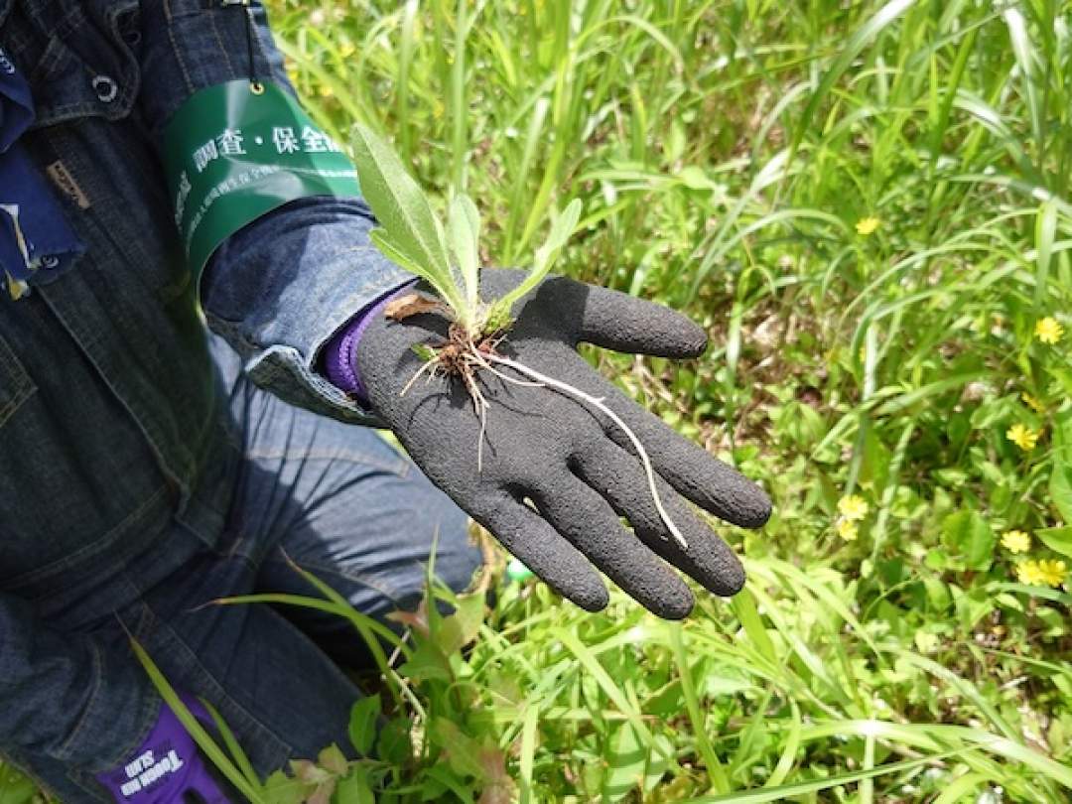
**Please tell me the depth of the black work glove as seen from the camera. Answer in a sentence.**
I'd estimate 61.3cm.

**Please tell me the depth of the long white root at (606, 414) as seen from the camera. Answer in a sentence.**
I'd estimate 61.8cm.

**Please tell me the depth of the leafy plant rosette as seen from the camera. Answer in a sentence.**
I'd estimate 65.6cm.

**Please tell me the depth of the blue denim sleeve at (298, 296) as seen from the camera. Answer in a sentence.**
I'd estimate 68.0cm.

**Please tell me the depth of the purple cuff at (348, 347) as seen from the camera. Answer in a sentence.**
I'd estimate 66.8cm.

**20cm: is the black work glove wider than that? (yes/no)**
No

